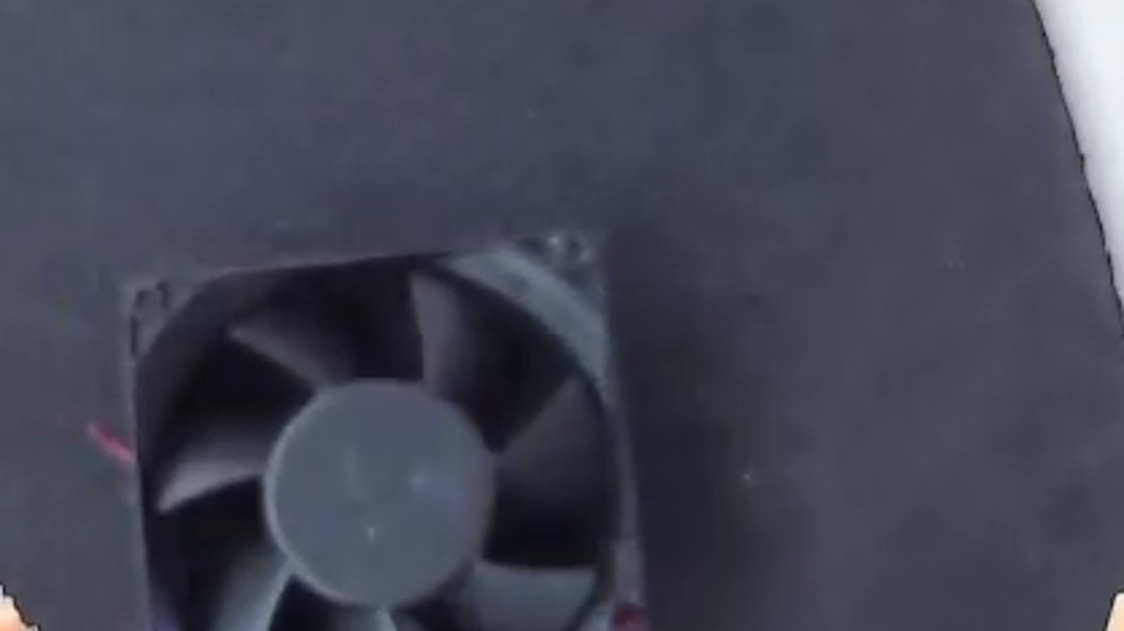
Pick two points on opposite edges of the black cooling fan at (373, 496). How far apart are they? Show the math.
Actual size ≈ 9.2 cm
Edge pixels: (140, 521), (625, 471)
Apparent size = √((625 − 140)² + (521 − 471)²) = 488 px
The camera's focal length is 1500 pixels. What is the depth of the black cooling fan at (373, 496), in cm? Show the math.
Distance = focal length × actual size / apparent size = 1500 × 9.2 / 488 = 28.3 cm
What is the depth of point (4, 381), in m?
0.303
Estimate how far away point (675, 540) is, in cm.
30.8
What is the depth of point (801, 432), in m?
0.314
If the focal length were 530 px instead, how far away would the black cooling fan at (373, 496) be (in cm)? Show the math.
Distance = focal length × actual size / apparent size = 530 × 9.2 / 488 = 10.0 cm
